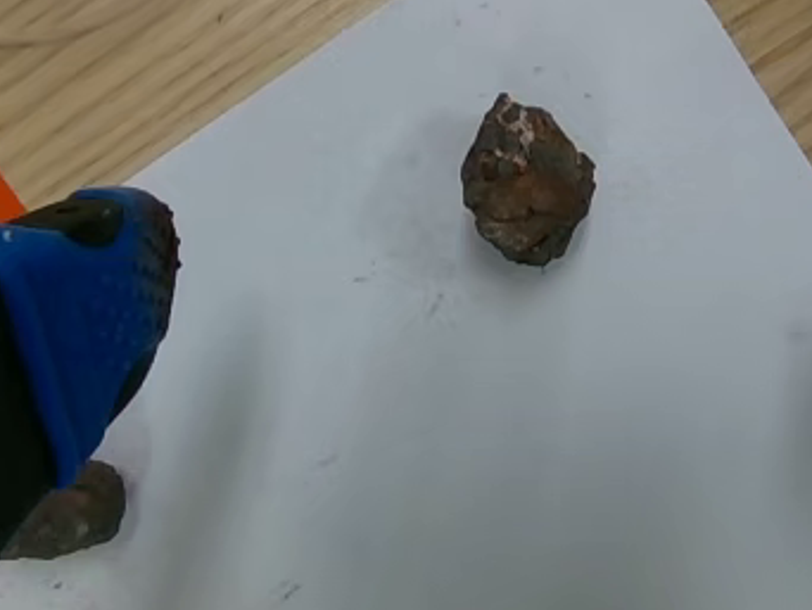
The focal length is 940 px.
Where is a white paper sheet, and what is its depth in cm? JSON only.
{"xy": [632, 516], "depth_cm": 16.6}
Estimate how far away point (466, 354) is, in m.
0.163
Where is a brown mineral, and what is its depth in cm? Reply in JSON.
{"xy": [528, 183], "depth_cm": 14.2}
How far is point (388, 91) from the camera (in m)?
0.161
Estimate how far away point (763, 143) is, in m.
0.165
